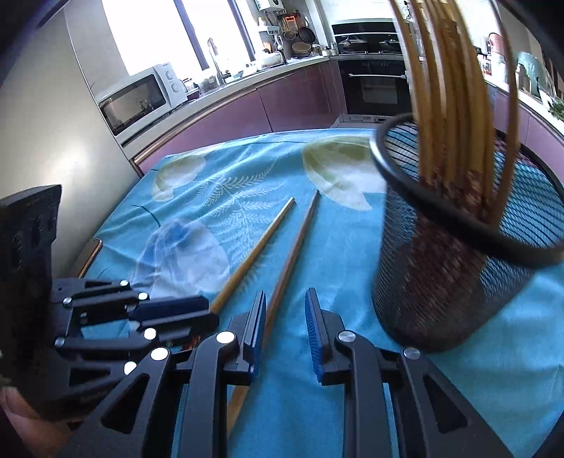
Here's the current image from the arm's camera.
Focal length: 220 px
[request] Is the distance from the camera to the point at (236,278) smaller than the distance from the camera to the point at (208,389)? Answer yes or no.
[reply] No
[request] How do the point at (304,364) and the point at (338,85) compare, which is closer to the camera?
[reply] The point at (304,364), it seems.
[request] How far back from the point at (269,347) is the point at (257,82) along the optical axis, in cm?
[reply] About 73.9 cm.
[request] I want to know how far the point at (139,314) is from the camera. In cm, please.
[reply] Roughly 11.6 cm from the viewpoint.
